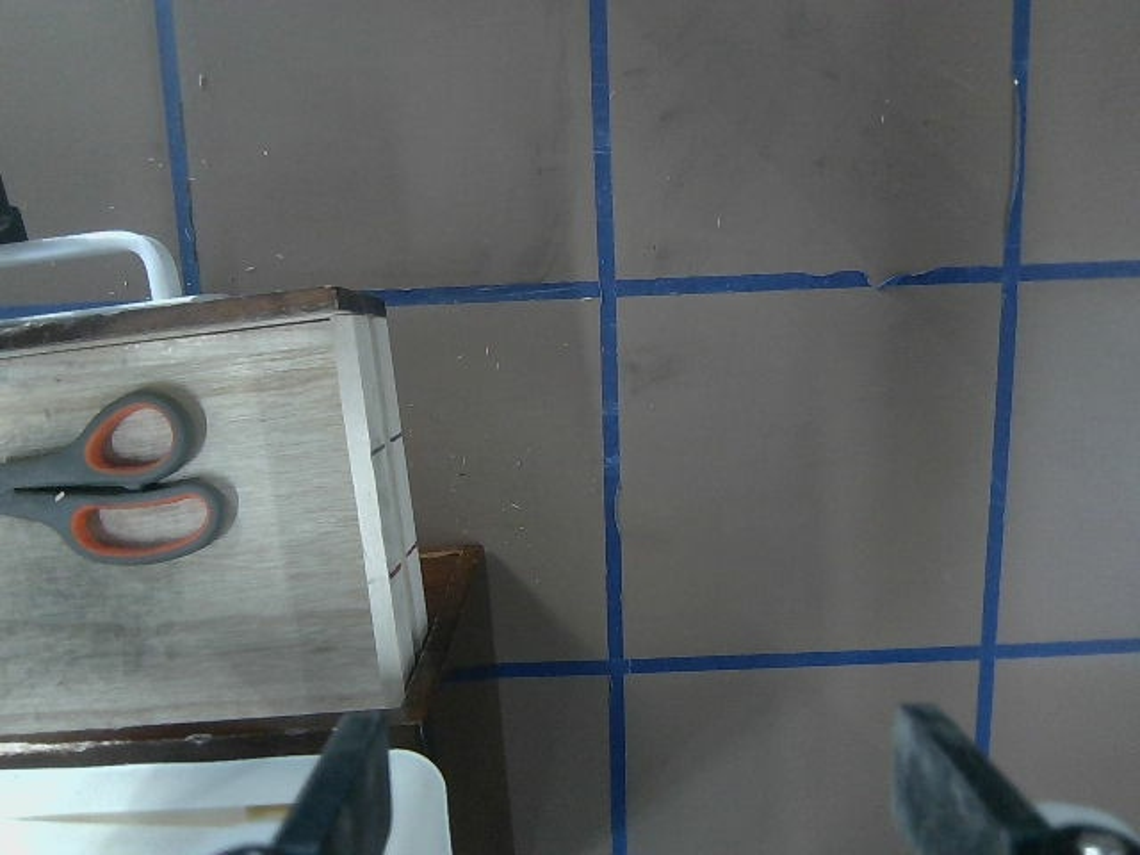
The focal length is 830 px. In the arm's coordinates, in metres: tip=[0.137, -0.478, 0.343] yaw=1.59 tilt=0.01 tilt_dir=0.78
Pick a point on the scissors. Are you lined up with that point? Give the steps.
Scissors: pixel (65, 488)
Going straight down, the gripper lands at: (593, 461)
Error right in the picture ≈ -0.244 m
Error up in the picture ≈ 0.014 m (as if seen from straight overhead; perspective puts the point's pixel below the landing spot)
Picture right, in the arm's axes = (cos(yaw), sin(yaw)) = (cos(1.59), sin(1.59)) = (-0.019, 1.000)
Picture up, in the arm's axes = (-sin(yaw), cos(yaw)) = (-1.000, -0.019)
Move = error right × picture right + error up × picture up = -0.244 × (-0.019, 1.000) + 0.014 × (-1.000, -0.019) = (-0.009, -0.244) m
Target = tip + move = (0.137, -0.478) + (-0.009, -0.244) = (0.128, -0.722) m
Distance to move = √((-0.009)² + (-0.244)²) = 0.244 m
Lined up (within 0.02 m)? 0.244 ≥ 0.02, so no
